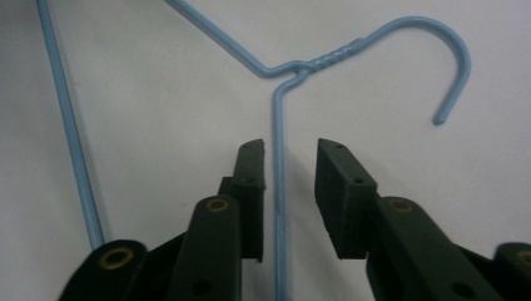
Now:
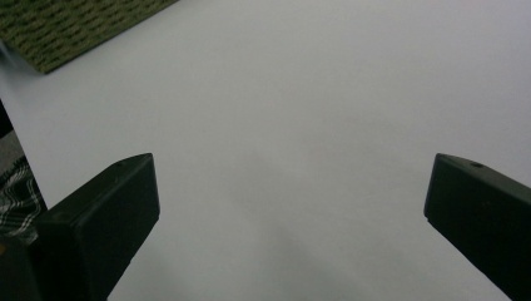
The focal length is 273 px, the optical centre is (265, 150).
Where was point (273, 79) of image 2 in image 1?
[339, 110]
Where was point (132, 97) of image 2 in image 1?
[50, 66]
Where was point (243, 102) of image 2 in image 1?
[271, 150]
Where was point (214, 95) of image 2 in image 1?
[215, 115]
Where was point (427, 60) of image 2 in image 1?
out of view
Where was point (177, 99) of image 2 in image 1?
[139, 101]
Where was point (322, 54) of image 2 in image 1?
[445, 75]
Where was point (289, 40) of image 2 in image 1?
[385, 18]
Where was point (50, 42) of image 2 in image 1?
out of view
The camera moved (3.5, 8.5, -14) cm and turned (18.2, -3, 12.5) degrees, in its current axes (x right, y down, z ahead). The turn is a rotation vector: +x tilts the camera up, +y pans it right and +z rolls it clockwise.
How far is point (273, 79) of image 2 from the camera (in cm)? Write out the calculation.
Match in image 1: (339, 110)
Lens distortion: small
Without the rotation = (339, 110) rotated by (-18.2, 3, -12.5) degrees = (353, 180)
Disparity in y = 180 − 79 = 101 px
Pixels from centre = 180 − 150 = 30 px
Depth = (focal length × move down − pixels from centre × move ahead) ÷ disparity = (273 × 8.5 − 30 × (-14)) ÷ 101 = (2320.5 − (-420)) ÷ 101 = 2740.5 ÷ 101 = 27.1 cm
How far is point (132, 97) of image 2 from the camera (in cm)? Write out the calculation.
Match in image 1: (50, 66)
Lens distortion: small
Without the rotation = (50, 66) rotated by (-18.2, 3, -12.5) degrees = (73, 200)
Disparity in y = 200 − 97 = 103 px
Pixels from centre = 200 − 150 = 50 px
Depth = (focal length × move down − pixels from centre × move ahead) ÷ disparity = (273 × 8.5 − 50 × (-14)) ÷ 103 = (2320.5 − (-700)) ÷ 103 = 3020.5 ÷ 103 = 29.3 cm
